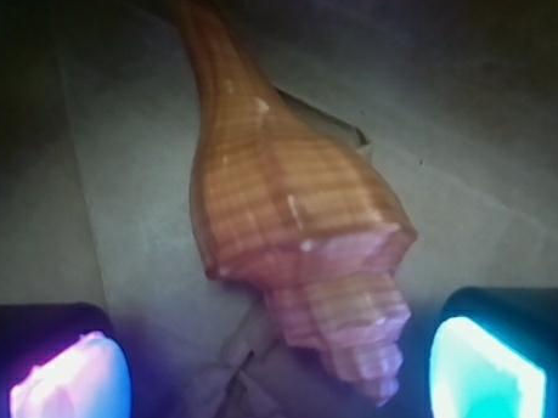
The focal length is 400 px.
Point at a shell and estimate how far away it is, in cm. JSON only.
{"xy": [296, 219], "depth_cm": 5.4}
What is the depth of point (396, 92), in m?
0.086
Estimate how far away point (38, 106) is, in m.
0.086
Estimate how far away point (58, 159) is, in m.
0.084
